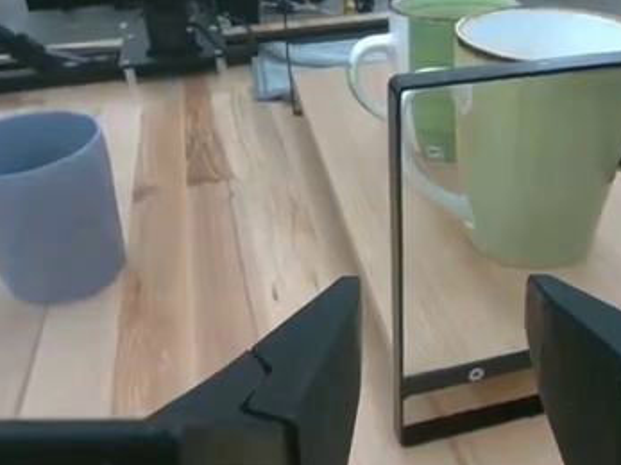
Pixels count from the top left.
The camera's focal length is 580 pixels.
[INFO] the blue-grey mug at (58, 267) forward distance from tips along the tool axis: 21.3 centimetres
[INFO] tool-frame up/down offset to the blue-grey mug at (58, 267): down 10.6 centimetres
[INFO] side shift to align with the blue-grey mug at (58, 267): left 20.9 centimetres
